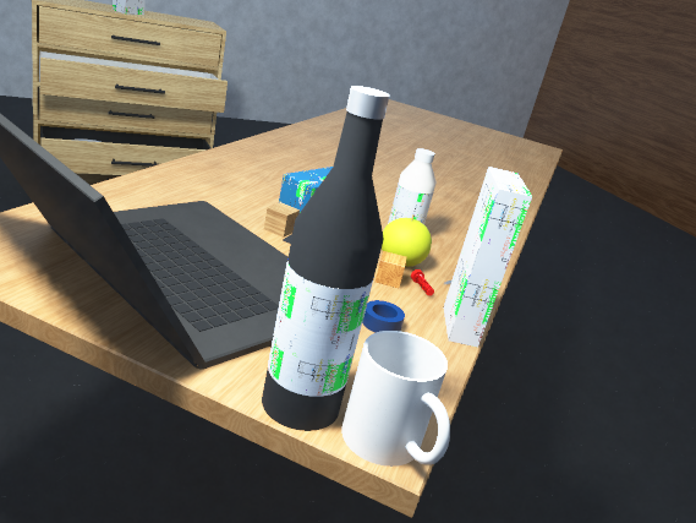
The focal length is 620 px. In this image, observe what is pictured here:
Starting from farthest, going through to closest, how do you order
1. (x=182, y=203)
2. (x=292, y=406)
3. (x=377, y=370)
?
(x=182, y=203) > (x=292, y=406) > (x=377, y=370)

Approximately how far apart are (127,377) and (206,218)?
346 mm

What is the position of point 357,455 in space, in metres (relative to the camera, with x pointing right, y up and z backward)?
(0.009, -0.172, -0.550)

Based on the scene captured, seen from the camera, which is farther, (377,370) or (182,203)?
(182,203)

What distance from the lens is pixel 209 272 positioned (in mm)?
764

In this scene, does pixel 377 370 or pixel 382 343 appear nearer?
pixel 377 370

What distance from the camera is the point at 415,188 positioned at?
0.98 m

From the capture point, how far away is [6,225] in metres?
0.79

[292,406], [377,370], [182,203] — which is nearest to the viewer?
[377,370]

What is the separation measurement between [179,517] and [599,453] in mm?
1090

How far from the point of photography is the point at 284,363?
1.777ft

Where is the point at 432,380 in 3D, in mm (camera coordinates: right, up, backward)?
(70, -98, -513)

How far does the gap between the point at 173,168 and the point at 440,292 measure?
0.54 metres

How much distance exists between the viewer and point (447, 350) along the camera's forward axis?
742mm

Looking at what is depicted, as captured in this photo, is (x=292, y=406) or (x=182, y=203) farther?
(x=182, y=203)

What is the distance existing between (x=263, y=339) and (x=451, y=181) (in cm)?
85.1

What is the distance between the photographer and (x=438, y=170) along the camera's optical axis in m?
1.46

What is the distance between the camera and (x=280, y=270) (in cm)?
81.2

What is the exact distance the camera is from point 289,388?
547mm

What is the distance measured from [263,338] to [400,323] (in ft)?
0.58

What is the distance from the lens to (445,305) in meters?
0.83

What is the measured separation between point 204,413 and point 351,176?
273mm

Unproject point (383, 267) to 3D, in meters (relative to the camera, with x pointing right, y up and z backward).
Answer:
(0.049, -0.009, -0.855)
